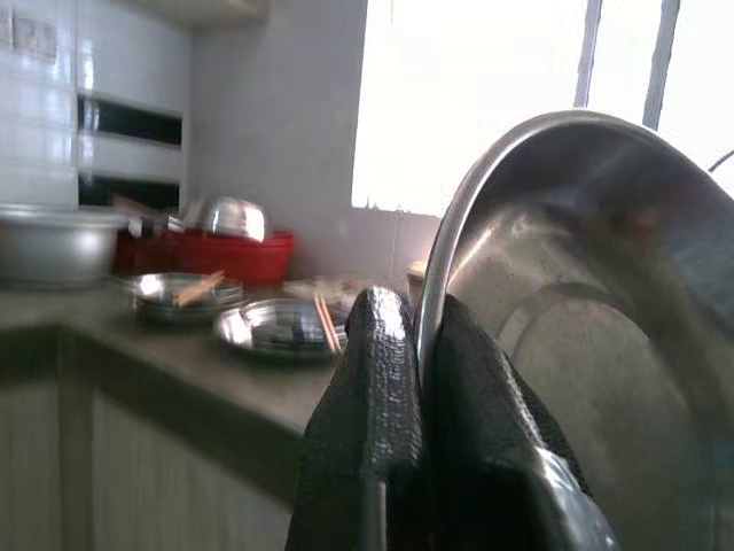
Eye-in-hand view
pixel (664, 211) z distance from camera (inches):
6.4
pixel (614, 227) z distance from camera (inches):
6.4
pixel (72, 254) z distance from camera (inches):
32.4
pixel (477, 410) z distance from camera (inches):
2.5
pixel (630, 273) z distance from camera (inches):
6.6
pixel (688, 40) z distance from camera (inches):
29.3
